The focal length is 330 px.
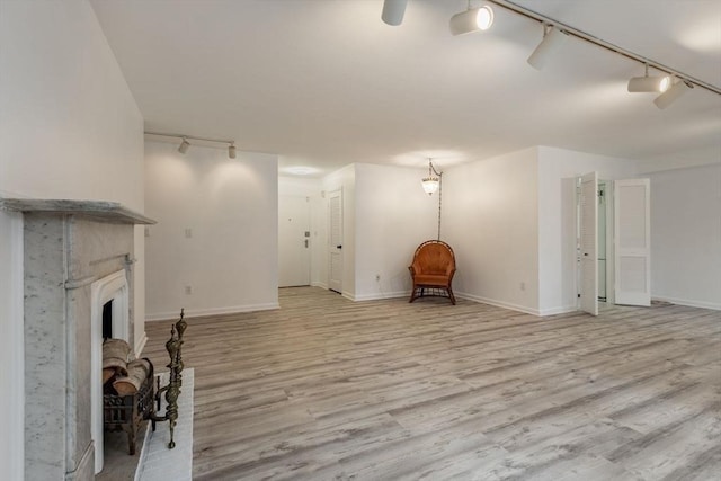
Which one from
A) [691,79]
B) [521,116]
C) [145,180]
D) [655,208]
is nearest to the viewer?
[691,79]

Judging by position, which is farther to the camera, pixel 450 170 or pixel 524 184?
pixel 450 170

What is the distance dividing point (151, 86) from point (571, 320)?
219 inches

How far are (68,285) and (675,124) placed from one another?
18.8 ft

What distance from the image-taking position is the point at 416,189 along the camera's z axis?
6492 mm

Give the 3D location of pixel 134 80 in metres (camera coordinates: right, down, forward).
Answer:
(-1.87, -1.33, 2.77)

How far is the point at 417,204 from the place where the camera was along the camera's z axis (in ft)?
21.4

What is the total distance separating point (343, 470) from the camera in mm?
1668

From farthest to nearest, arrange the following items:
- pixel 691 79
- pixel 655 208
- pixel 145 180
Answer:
1. pixel 655 208
2. pixel 145 180
3. pixel 691 79

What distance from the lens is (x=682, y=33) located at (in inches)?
83.5

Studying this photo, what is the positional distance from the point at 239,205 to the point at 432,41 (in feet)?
12.3

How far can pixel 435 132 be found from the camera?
416 centimetres

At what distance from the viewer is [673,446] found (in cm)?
185

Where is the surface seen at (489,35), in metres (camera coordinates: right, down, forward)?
(0.84, -1.33, 2.17)

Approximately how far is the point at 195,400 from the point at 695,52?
4.28 meters

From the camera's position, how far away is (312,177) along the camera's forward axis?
7496mm

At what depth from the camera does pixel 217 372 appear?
2.83 m

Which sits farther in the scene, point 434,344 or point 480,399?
point 434,344

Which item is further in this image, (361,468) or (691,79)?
(691,79)

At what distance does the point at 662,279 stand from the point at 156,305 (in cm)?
826

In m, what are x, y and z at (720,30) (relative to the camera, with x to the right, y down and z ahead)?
(2.26, -1.32, 2.09)

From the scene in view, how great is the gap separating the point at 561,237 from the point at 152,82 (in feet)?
17.8

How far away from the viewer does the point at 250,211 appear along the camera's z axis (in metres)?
5.14
